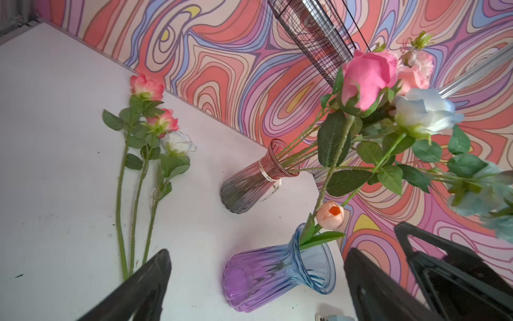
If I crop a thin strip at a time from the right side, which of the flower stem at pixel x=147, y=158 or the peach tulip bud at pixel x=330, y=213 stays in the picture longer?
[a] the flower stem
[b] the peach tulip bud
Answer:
a
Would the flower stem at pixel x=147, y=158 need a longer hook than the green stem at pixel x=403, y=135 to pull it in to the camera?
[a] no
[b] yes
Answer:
b
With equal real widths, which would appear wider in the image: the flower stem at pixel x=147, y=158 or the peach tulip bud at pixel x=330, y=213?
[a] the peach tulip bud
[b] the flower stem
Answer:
a
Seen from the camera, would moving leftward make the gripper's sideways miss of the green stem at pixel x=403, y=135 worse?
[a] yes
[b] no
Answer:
a
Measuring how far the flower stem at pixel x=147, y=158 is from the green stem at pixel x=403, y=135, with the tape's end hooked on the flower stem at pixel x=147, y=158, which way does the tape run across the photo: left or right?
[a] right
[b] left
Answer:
a
